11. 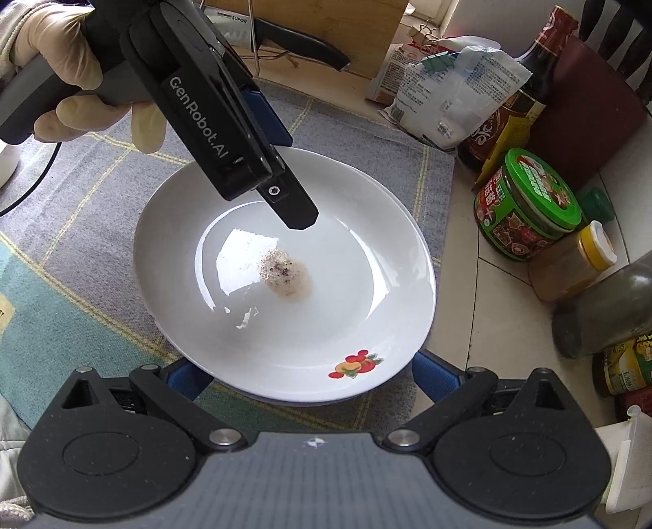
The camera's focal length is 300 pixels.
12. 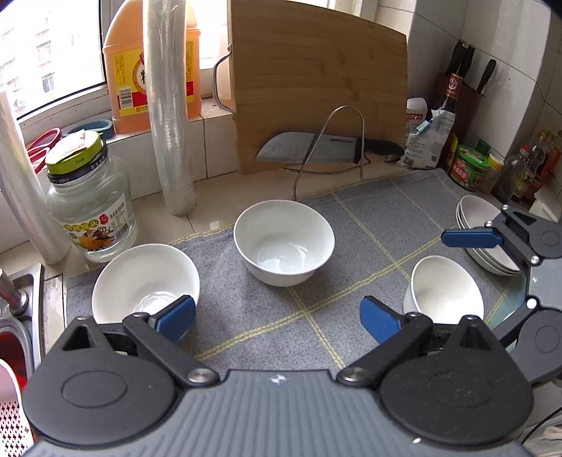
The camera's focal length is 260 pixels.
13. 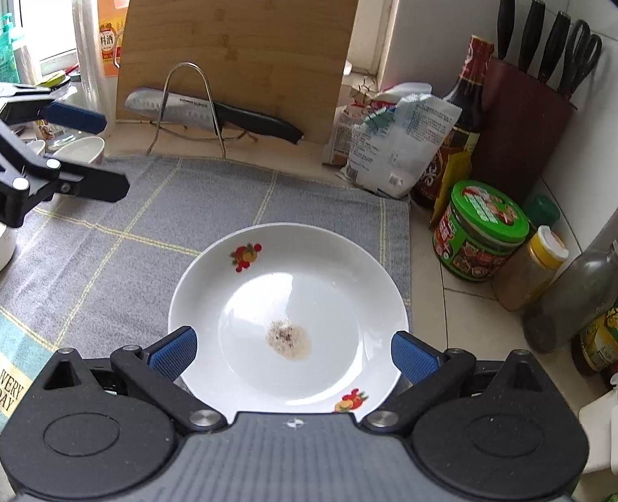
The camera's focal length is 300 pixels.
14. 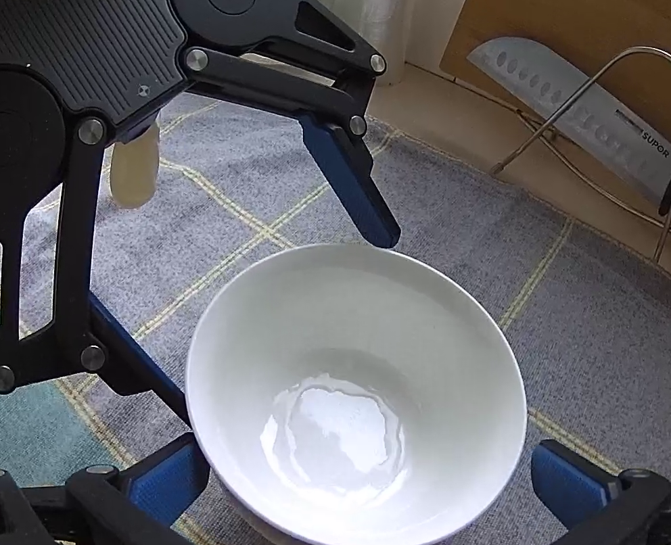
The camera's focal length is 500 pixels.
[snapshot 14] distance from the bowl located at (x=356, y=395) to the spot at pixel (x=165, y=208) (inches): 8.4
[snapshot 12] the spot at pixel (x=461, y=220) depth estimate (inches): 14.4
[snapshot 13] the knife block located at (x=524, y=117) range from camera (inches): 10.8
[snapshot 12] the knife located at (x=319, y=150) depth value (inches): 14.8
